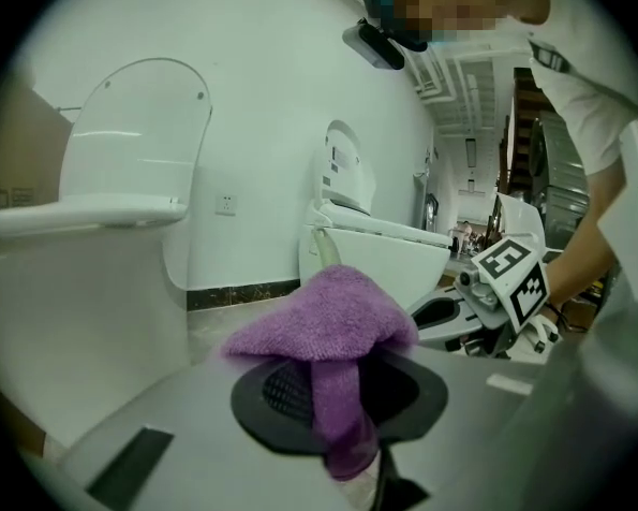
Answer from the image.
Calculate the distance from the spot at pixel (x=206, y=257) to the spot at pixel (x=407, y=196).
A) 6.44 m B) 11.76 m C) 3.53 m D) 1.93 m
D
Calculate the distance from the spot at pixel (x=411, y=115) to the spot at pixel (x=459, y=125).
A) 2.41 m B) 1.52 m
B
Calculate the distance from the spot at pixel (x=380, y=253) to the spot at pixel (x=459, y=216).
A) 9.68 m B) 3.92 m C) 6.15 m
C
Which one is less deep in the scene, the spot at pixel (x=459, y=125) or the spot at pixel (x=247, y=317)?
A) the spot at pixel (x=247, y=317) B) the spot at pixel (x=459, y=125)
A
